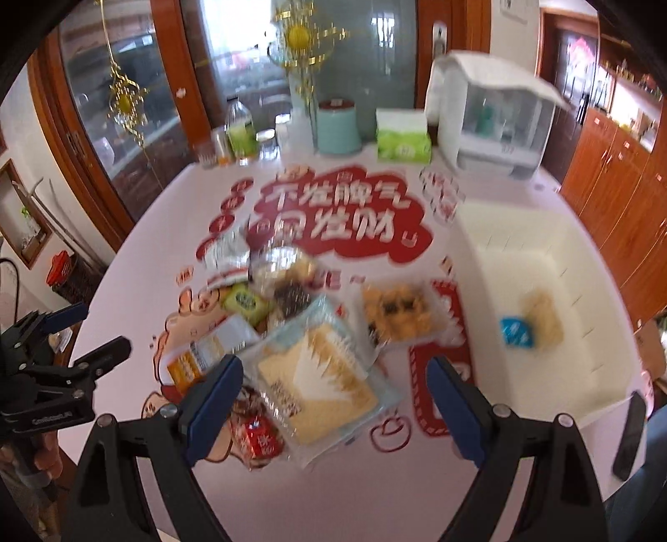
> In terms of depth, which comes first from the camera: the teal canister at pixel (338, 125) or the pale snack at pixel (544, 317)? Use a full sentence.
Comparing the teal canister at pixel (338, 125) with the pale snack at pixel (544, 317), the nearer to the camera is the pale snack.
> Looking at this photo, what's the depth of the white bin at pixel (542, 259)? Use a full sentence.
The range from the camera to the white bin at pixel (542, 259) is 34.0 cm.
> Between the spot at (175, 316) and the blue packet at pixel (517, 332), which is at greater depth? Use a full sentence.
Out of the spot at (175, 316) and the blue packet at pixel (517, 332), the one further from the camera is the spot at (175, 316).
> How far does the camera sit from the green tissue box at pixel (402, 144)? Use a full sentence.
The depth at the green tissue box at pixel (402, 144) is 50.1 cm.
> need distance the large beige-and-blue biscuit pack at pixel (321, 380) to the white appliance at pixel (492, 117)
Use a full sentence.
The real-world distance between the large beige-and-blue biscuit pack at pixel (321, 380) and the white appliance at pixel (492, 117) is approximately 58.0 cm.
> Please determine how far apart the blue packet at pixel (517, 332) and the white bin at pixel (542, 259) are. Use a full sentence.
Measured point to point, the blue packet at pixel (517, 332) and the white bin at pixel (542, 259) are 19.8 cm apart.
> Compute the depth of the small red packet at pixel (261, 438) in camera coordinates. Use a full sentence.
The depth of the small red packet at pixel (261, 438) is 20.9 cm.
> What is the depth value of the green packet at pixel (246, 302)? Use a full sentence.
Judging by eye, the green packet at pixel (246, 302) is 31.9 cm from the camera.
